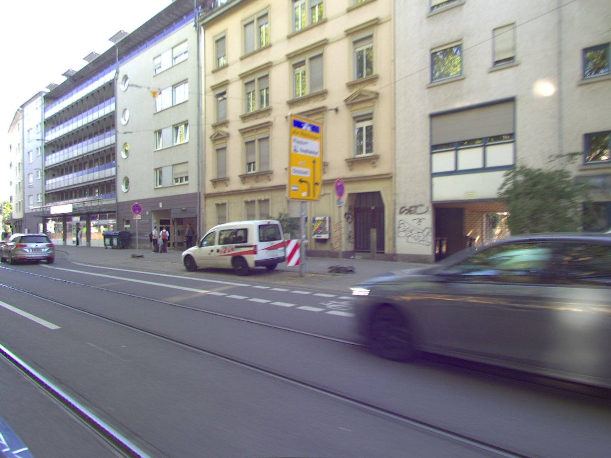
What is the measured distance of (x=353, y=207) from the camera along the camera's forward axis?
18288 mm

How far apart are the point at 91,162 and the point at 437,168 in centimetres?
3768

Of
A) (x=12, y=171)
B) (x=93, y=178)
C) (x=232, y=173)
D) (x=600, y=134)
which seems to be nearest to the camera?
(x=600, y=134)

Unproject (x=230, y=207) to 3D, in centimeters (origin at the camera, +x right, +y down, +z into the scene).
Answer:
(-450, -125, 2272)

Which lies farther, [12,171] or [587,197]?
[12,171]

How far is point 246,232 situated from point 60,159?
128 ft

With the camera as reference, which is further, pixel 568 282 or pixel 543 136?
pixel 543 136

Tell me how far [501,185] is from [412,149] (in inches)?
154

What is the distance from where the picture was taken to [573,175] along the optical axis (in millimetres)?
10462

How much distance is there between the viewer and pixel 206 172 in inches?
954

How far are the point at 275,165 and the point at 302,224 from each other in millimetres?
4117

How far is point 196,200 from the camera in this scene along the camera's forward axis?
24545 mm

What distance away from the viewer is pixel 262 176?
828 inches

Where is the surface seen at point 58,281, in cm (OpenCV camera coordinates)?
(-725, 151, 1093)

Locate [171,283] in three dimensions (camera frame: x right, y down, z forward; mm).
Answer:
(-3748, 1478, 10521)

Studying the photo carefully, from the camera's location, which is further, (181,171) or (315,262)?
(181,171)

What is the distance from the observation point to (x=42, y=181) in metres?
44.1

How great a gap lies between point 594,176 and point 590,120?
5.61 ft

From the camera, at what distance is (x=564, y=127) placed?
1238cm

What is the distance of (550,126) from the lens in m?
12.6

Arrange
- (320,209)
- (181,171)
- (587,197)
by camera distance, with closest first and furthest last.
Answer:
(587,197), (320,209), (181,171)

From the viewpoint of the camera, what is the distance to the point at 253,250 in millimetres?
12073

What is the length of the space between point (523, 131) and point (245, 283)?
10.4 metres
